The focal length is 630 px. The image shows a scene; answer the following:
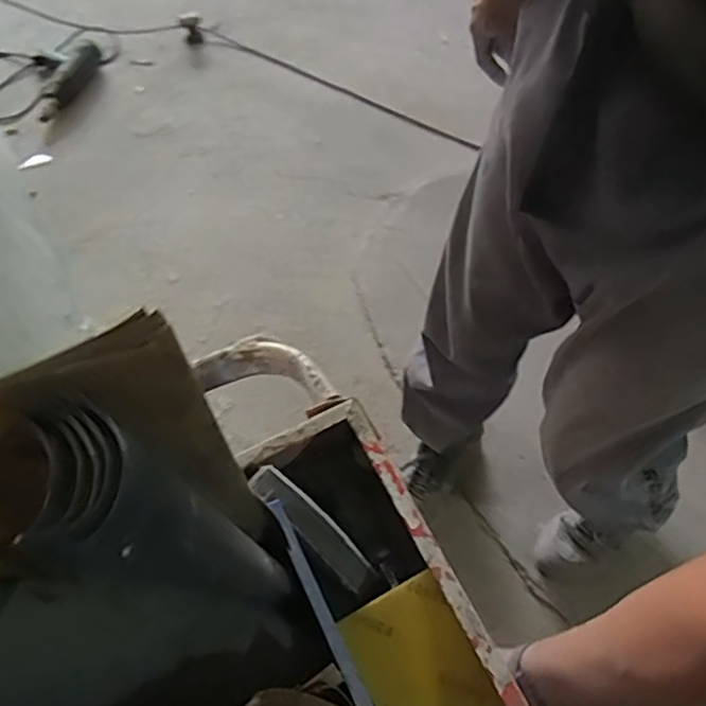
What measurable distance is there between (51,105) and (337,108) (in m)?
0.703

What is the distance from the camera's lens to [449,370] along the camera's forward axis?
84.0 cm

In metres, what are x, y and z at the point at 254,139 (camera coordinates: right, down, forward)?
(-0.241, -0.524, 1.553)

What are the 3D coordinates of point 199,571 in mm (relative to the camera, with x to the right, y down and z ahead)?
(-63, 90, 261)

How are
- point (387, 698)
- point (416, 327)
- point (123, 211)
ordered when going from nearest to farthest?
1. point (387, 698)
2. point (416, 327)
3. point (123, 211)

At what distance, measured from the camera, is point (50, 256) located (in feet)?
4.595

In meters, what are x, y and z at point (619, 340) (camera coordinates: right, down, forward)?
(0.244, -0.011, 0.579)

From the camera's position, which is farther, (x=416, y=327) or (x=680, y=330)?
(x=416, y=327)

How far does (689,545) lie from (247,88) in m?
1.442

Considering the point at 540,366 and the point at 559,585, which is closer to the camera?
the point at 559,585

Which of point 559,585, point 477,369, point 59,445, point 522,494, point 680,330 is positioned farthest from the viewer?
point 522,494

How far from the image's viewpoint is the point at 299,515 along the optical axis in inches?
14.82

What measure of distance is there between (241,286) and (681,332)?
959 millimetres

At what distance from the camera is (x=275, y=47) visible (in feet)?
5.690

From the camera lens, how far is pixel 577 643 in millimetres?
425

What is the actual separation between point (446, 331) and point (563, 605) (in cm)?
49.5

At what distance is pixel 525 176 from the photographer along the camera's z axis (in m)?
0.565

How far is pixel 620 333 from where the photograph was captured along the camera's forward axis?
1.888 feet

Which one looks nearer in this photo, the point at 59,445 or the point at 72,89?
the point at 59,445

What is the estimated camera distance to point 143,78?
1.662 m

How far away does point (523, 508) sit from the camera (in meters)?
1.075

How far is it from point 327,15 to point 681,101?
5.023ft

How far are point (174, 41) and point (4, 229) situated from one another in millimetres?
729
